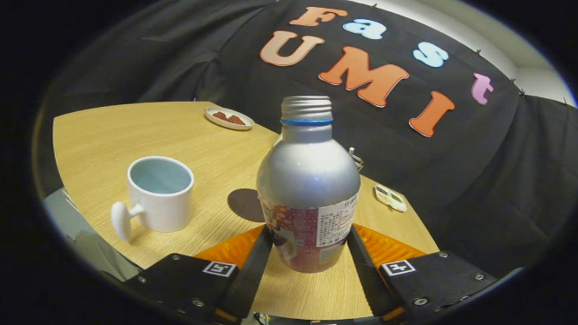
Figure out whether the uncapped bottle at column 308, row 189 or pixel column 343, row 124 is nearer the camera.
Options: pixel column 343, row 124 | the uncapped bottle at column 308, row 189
the uncapped bottle at column 308, row 189
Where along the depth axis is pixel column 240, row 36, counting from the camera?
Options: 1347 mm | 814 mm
814 mm
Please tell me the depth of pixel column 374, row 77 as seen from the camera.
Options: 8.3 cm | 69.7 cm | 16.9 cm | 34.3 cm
69.7 cm
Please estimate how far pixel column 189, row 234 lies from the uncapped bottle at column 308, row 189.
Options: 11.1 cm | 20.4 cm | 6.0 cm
20.4 cm
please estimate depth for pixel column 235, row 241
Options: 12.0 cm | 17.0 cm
12.0 cm
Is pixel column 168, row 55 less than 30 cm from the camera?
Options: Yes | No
No
